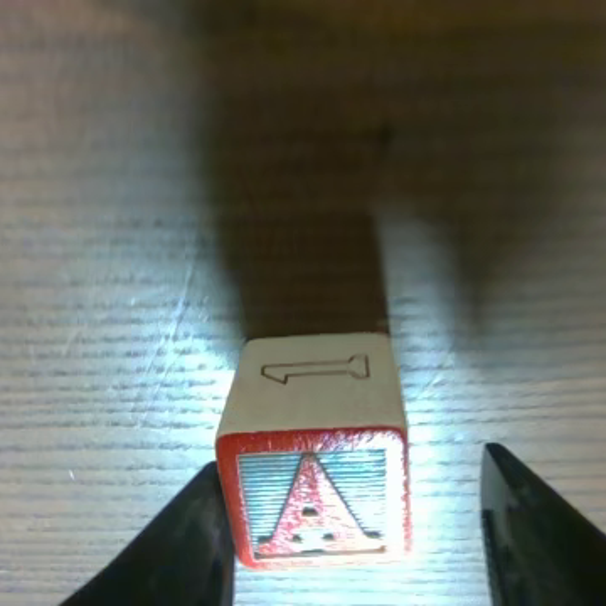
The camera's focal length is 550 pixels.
distance from fingertips to the block (cm): 1.9
